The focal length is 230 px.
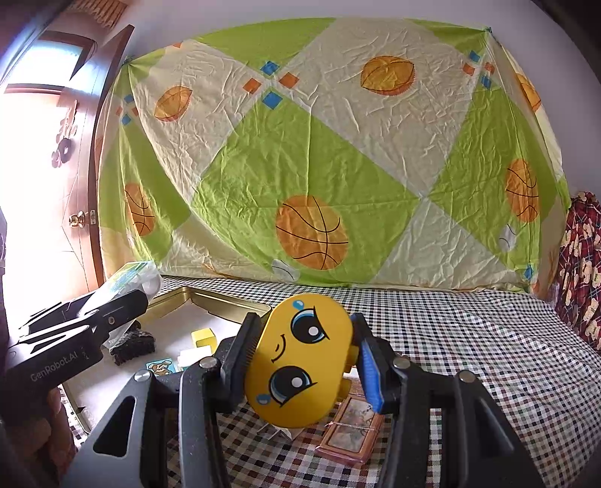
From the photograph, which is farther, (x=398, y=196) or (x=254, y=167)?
(x=254, y=167)

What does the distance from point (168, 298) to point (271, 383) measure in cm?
34.9

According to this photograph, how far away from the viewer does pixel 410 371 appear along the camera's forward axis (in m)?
0.07

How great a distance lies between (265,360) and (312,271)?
0.43 metres

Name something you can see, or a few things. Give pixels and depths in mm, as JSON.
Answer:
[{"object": "yellow block", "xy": [204, 337], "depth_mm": 259}, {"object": "small picture card", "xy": [162, 366], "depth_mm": 188}, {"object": "floss box", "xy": [132, 280], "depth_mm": 137}, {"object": "tray", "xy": [225, 304], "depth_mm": 356}, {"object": "card pack", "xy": [353, 428], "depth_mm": 150}]

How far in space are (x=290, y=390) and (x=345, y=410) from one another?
0.436ft

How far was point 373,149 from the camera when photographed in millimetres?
421

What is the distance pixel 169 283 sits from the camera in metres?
0.55

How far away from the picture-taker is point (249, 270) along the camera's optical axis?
1.837 feet

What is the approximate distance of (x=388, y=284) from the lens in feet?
1.59

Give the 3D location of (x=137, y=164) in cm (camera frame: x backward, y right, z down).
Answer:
(-51.5, -49.5, -28.1)

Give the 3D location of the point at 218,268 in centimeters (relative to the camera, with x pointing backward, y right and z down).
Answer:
(-57.0, -21.9, 2.6)

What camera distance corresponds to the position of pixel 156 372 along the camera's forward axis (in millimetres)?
178

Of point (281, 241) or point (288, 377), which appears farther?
point (281, 241)

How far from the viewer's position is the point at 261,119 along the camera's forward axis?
441 mm

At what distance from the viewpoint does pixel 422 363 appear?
0.809ft

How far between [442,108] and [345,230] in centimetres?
37.4

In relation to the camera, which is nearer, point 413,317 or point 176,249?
point 413,317
